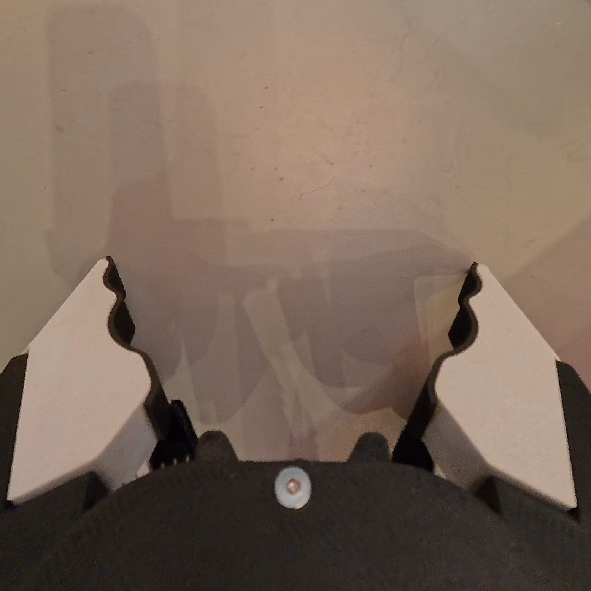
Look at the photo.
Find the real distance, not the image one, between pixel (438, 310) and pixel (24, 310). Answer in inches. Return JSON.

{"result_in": 7}

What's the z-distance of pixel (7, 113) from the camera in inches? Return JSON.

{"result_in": 6}

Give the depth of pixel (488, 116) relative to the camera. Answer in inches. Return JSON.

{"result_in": 6}

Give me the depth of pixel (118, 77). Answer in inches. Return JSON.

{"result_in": 6}

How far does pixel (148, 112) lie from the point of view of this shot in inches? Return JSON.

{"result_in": 6}

